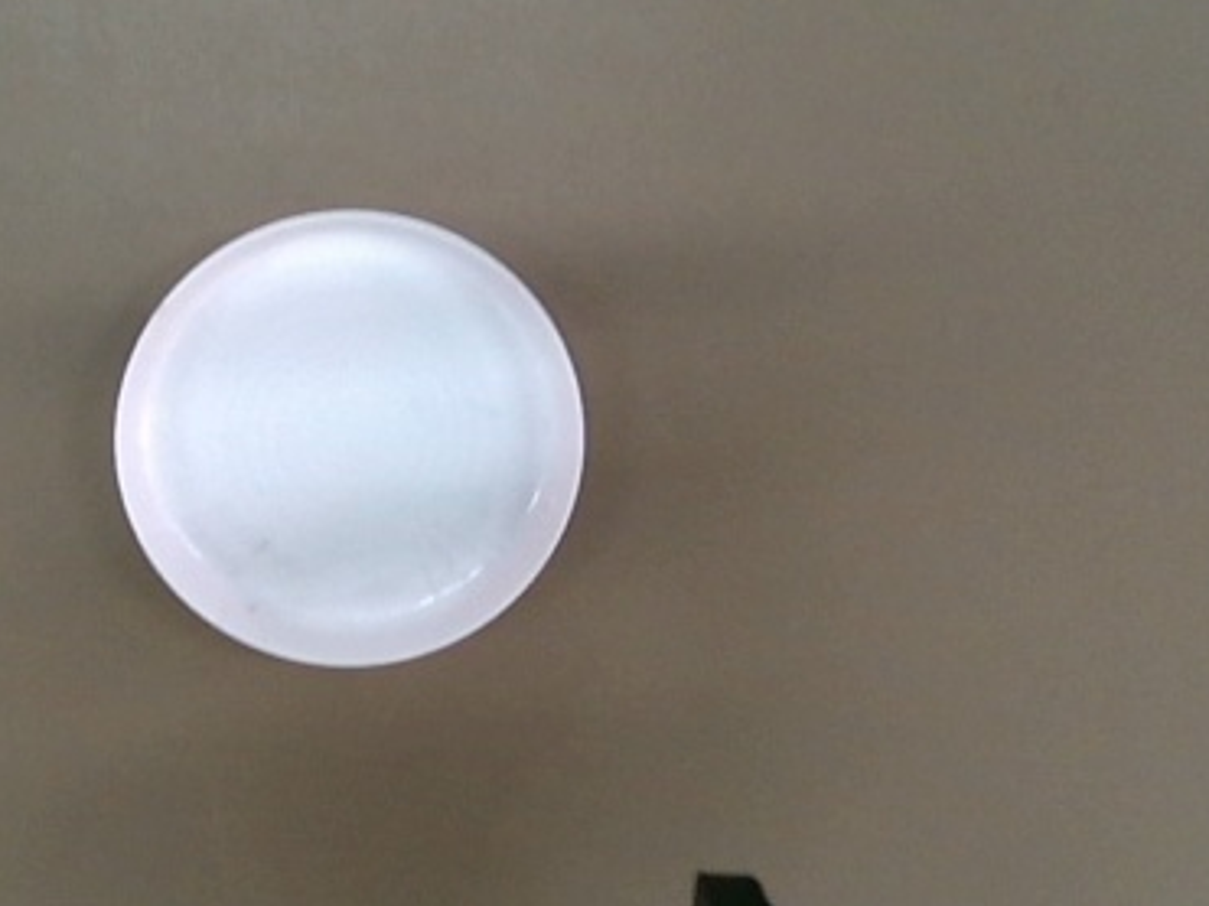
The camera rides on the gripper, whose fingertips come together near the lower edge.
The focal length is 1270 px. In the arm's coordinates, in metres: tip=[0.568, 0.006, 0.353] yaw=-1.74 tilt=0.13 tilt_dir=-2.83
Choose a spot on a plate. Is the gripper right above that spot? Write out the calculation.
Plate: pixel (350, 415)
Going straight down, the gripper lands at: (329, 392)
Gap right in the image ~ 0.008 m
Gap up in the image ~ -0.010 m
Image right, in the arm's axes = (cos(yaw), sin(yaw)) = (cos(-1.74), sin(-1.74)) = (-0.168, -0.986)
Image up, in the arm's axes = (-sin(yaw), cos(yaw)) = (0.986, -0.168)
Move = gap right * image right + gap up * image up = 0.008 * (-0.168, -0.986) + (-0.010) * (0.986, -0.168) = (-0.011, -0.006) m
Target = tip + move = (0.568, 0.006) + (-0.011, -0.006) = (0.557, 0.000) m
Length of the move = sqrt((-0.011)**2 + (-0.006)**2) = 0.013 m
Lined up (within 0.02 m)? 0.013 < 0.02, so yes
